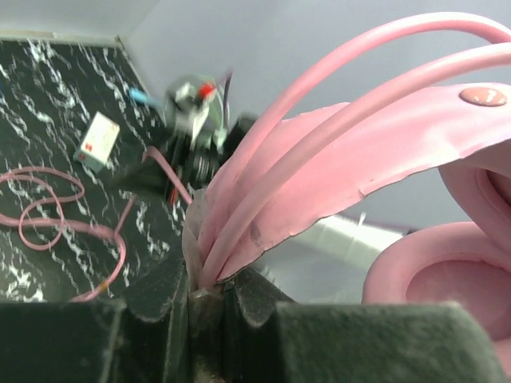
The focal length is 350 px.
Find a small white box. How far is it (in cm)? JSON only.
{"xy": [93, 153], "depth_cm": 65.2}
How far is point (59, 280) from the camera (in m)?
0.54
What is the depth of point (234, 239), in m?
0.09
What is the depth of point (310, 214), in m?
0.09
